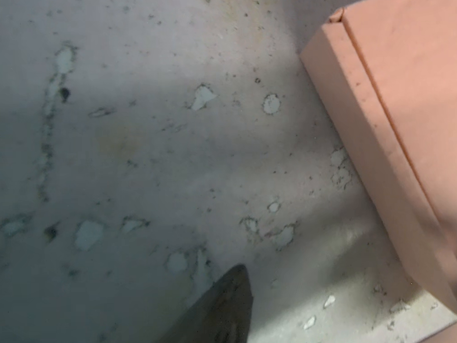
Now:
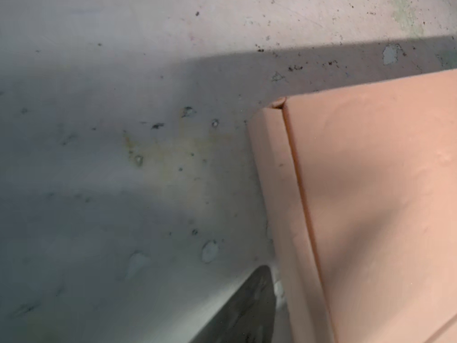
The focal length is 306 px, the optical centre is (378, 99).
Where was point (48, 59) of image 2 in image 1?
out of view
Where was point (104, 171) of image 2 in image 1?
out of view
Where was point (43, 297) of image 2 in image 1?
[117, 106]
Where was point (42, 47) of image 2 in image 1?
out of view
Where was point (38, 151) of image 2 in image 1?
out of view
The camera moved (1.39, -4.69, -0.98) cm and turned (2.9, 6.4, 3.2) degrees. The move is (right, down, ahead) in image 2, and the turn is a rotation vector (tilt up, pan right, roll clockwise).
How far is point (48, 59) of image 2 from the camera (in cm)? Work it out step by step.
Match in image 1: out of view, so can't triangulate
Depth ≈ 10.5 cm
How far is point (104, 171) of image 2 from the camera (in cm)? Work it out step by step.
Match in image 1: out of view, so can't triangulate
Depth ≈ 10.9 cm
